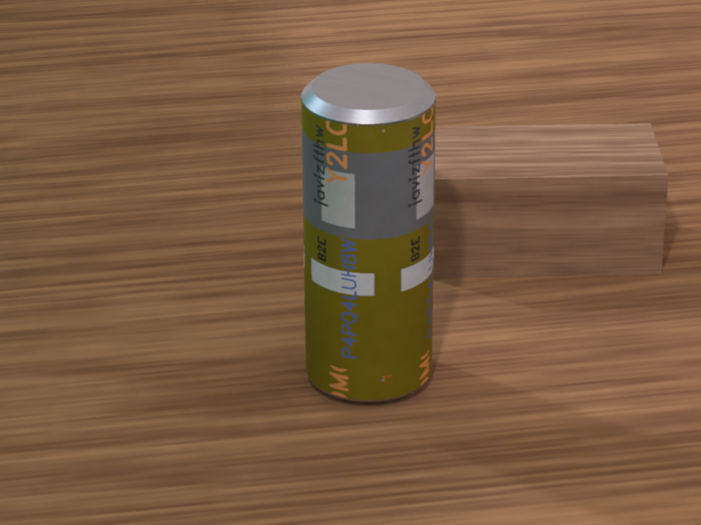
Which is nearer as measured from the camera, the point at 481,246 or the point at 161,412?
the point at 161,412

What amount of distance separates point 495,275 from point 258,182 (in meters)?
0.148

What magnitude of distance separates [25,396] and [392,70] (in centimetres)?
20.5

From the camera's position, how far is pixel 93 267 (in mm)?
1018

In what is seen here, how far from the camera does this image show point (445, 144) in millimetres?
1014

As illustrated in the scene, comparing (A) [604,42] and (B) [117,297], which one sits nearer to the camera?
(B) [117,297]

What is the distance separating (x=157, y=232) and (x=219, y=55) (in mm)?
213

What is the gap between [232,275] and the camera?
1.011 metres

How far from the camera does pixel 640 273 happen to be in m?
1.009

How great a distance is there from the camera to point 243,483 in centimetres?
86.3

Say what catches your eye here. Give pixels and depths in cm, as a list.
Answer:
- can (368, 231): 86.9 cm

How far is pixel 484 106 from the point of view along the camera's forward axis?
117.1 centimetres

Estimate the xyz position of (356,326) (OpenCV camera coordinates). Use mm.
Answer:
(2, 26, 891)

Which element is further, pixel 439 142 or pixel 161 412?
pixel 439 142

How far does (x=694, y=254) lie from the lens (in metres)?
1.025

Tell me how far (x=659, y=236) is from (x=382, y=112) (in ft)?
0.665

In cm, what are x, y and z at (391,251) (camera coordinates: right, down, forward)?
(1.6, -0.4, 87.5)

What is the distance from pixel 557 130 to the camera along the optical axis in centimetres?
102.7
